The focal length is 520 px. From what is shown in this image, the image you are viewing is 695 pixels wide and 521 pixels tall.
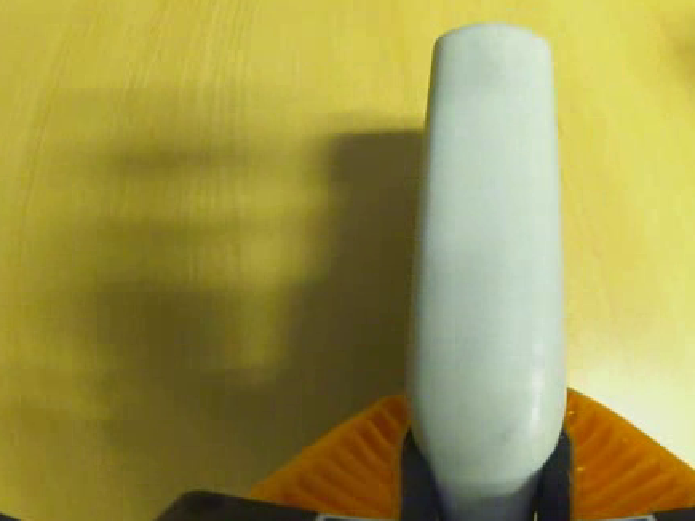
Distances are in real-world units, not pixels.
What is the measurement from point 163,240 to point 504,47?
0.559 feet

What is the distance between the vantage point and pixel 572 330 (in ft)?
0.641

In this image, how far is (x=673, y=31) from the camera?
23.9cm

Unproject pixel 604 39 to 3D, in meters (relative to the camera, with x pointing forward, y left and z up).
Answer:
(0.240, -0.145, 0.143)

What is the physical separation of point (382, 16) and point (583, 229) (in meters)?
0.173

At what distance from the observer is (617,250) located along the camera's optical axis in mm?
203

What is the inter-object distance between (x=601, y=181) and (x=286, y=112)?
0.515ft

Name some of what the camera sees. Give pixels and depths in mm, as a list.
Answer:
- white broom (489,264): 109 mm

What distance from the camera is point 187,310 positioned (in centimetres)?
21.2

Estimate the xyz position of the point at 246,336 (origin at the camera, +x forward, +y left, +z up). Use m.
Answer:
(0.207, 0.042, -0.036)

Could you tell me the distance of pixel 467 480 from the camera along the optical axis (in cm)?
10.3

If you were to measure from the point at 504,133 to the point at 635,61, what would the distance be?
0.192m

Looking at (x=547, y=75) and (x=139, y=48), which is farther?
(x=139, y=48)

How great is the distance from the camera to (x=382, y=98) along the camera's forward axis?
238mm

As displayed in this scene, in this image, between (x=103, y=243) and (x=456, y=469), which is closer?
(x=456, y=469)

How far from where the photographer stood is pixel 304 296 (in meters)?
0.211

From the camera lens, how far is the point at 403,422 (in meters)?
0.126

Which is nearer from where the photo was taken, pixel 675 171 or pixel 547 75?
pixel 547 75
